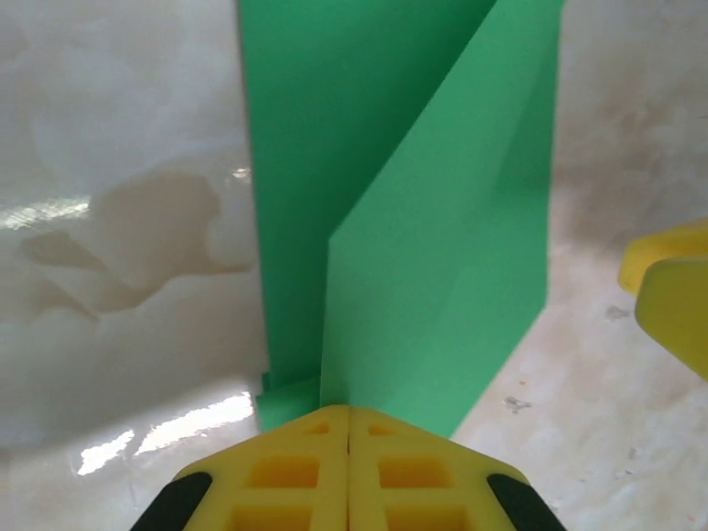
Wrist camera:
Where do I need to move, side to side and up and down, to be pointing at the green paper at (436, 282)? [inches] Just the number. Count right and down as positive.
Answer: 1.0, -0.6
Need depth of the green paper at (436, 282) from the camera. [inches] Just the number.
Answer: 4.9
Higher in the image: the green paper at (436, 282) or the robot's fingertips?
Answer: the green paper at (436, 282)
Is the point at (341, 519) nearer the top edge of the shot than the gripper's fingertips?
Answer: no
